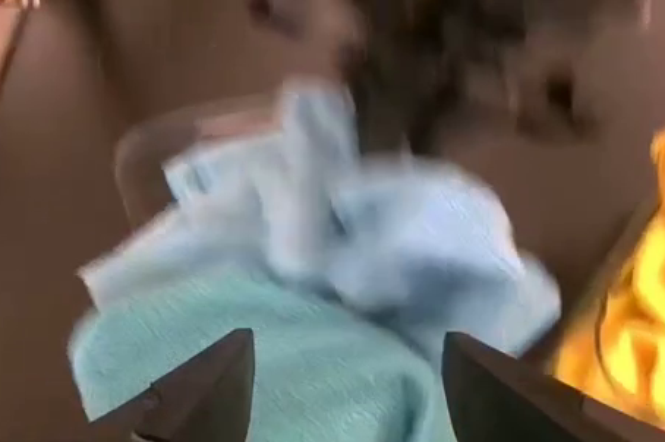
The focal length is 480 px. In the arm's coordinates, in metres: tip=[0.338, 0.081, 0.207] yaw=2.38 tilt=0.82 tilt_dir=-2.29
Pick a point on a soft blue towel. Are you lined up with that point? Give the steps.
Soft blue towel: pixel (327, 249)
Where the gripper would land if lowered vertically: (345, 408)
Error right in the image: about -0.006 m
Error up in the image: about 0.069 m
Image right, in the arm's axes = (cos(yaw), sin(yaw)) = (cos(2.38), sin(2.38)) = (-0.724, 0.690)
Image up, in the arm's axes = (-sin(yaw), cos(yaw)) = (-0.690, -0.724)
Move = error right * image right + error up * image up = -0.006 * (-0.724, 0.690) + 0.069 * (-0.690, -0.724) = (-0.043, -0.054) m
Target = tip + move = (0.338, 0.081) + (-0.043, -0.054) = (0.295, 0.027) m
Distance to move = sqrt((-0.043)^2 + (-0.054)^2) = 0.069 m
Lined up (within 0.02 m)? 0.069 >= 0.02, so no
